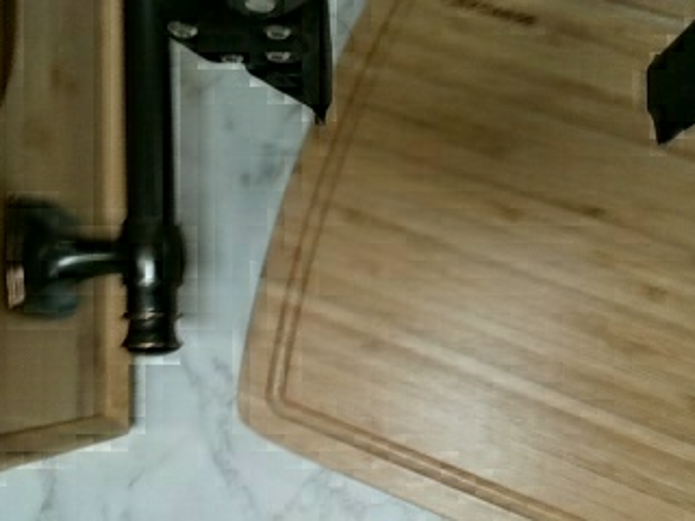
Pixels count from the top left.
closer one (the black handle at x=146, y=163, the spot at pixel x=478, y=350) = the black handle at x=146, y=163
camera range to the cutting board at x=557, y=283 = 33.5 centimetres
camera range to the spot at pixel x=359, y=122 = 35.5 centimetres
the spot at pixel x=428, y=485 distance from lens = 33.4 centimetres
